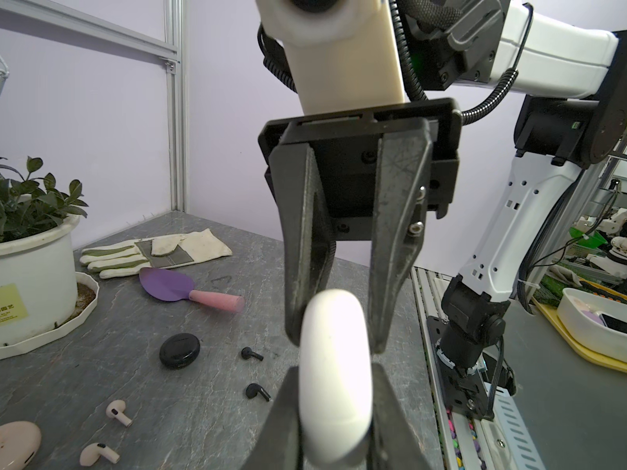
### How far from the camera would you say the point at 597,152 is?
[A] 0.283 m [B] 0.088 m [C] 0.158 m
A

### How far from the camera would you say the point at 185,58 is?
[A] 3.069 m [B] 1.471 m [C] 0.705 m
C

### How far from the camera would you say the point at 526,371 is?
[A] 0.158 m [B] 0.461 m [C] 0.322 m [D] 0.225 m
B

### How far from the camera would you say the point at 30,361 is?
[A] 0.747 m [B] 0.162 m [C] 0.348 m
C

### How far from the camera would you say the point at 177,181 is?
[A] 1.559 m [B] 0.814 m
B

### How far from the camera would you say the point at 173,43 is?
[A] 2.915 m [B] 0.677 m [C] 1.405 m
B

